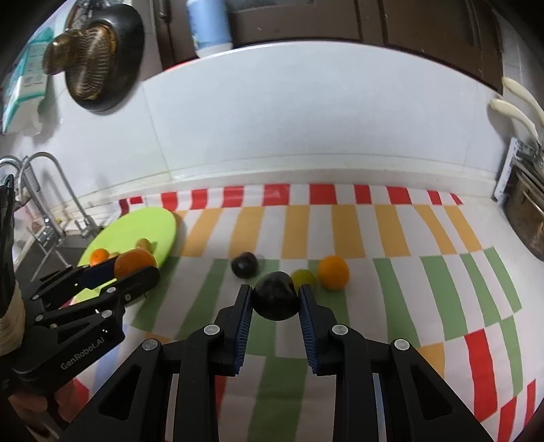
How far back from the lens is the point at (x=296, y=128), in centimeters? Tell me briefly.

In this image, the depth of the point at (x=296, y=128) is roughly 29.0 centimeters.

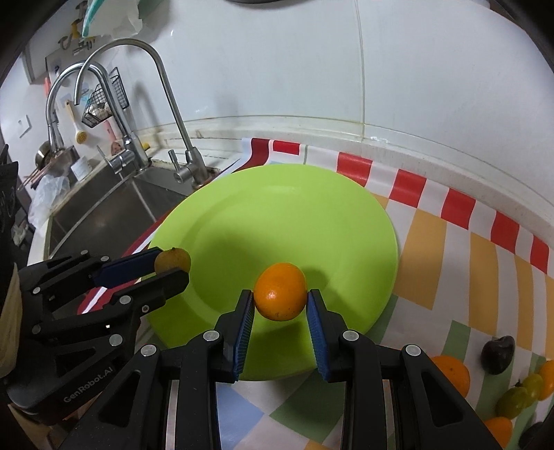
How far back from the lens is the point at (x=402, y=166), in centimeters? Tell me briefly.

In this image, the depth of the point at (x=402, y=166) is roughly 20.1 centimeters.

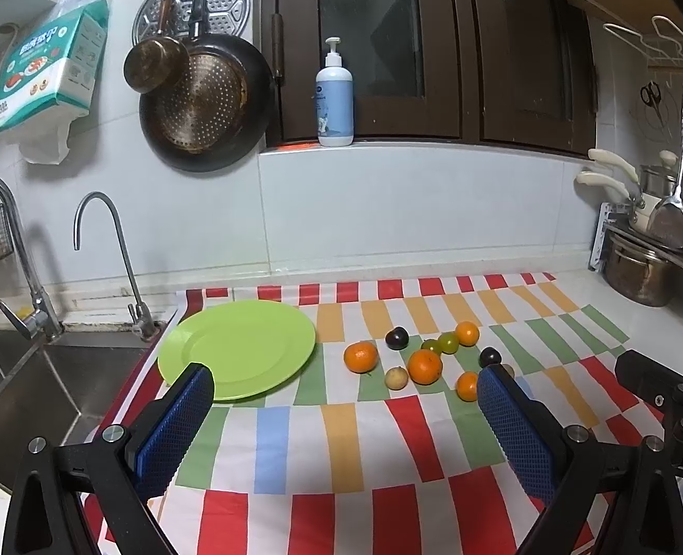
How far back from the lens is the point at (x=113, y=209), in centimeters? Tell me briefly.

In this image, the depth of the point at (x=113, y=209) is roughly 37.5 centimeters.

